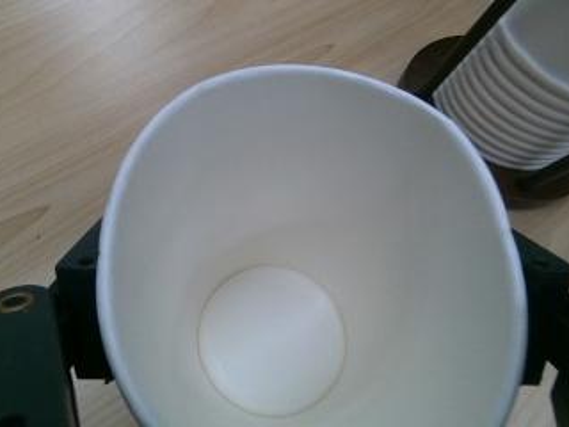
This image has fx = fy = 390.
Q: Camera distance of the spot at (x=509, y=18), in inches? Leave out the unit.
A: 6.3
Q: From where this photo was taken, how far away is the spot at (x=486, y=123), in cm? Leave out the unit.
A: 18.2
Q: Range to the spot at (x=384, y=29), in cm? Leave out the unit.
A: 24.4
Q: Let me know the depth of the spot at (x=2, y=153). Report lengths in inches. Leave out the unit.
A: 6.4
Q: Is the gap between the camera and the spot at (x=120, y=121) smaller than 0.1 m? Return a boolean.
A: false
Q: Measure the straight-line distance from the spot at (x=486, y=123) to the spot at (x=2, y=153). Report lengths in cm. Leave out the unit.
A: 21.8
